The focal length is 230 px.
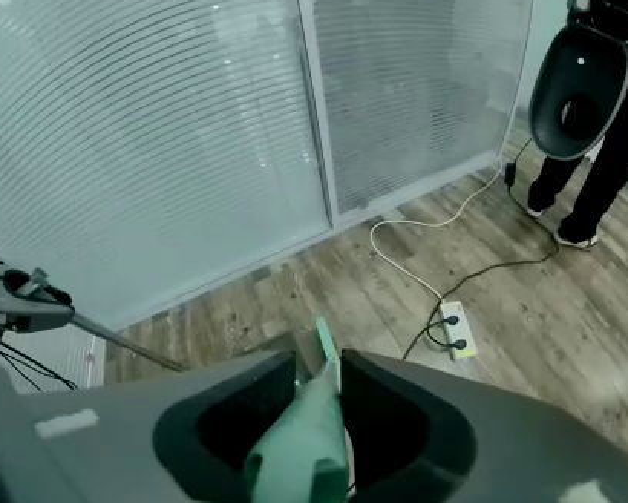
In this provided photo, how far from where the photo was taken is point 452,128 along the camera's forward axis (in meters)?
0.919

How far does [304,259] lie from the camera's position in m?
1.005

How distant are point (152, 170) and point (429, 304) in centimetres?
101.0

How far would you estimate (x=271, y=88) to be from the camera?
56.7cm

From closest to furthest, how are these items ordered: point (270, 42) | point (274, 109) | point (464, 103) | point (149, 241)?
point (270, 42)
point (274, 109)
point (149, 241)
point (464, 103)

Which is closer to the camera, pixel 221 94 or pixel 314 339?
pixel 221 94

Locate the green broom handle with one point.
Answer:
(288,491)

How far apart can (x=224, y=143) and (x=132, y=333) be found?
0.933 metres

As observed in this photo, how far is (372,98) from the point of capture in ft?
2.269

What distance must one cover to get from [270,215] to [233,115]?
1.290 ft

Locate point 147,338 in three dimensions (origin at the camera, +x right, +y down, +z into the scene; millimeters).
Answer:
(-720, 381, 861)

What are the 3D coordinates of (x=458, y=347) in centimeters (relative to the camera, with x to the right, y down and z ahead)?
(45.4, 30.6, 63.5)

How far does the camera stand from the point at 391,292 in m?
0.844

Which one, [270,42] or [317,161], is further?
[317,161]

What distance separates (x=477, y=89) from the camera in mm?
801

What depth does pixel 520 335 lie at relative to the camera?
636 millimetres

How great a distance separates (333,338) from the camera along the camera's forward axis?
0.771 m

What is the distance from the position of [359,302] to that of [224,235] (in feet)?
1.861
